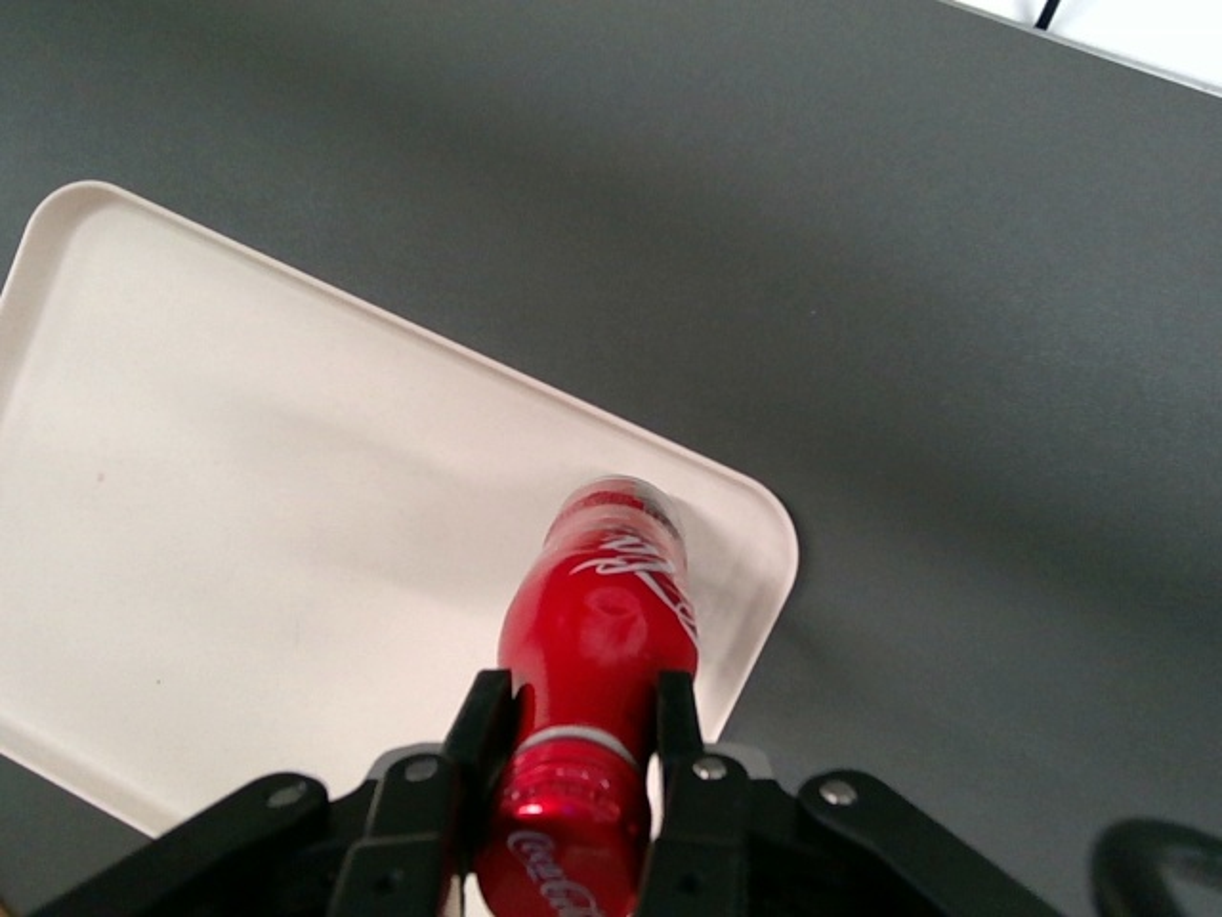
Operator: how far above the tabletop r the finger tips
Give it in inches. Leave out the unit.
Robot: 6.3
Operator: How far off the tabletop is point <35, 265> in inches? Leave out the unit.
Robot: 0.0
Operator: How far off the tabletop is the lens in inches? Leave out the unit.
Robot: 12.2
